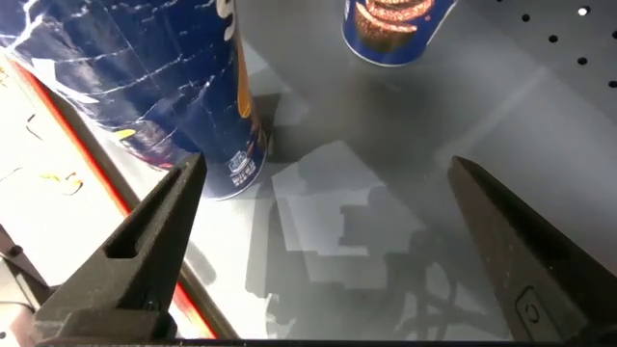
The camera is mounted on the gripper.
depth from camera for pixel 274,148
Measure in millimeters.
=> Seen from the camera, pixel 274,148 lies at a depth of 218 millimeters.
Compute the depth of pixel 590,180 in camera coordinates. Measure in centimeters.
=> Pixel 590,180 lies at roughly 21 centimeters from the camera.
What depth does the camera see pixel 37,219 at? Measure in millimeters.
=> The camera is separated from pixel 37,219 by 190 millimeters.
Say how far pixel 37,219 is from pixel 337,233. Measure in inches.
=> The actual distance between pixel 37,219 and pixel 337,233 is close to 7 inches.
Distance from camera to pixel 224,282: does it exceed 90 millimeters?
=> Yes
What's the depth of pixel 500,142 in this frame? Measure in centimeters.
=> The camera is separated from pixel 500,142 by 22 centimeters.
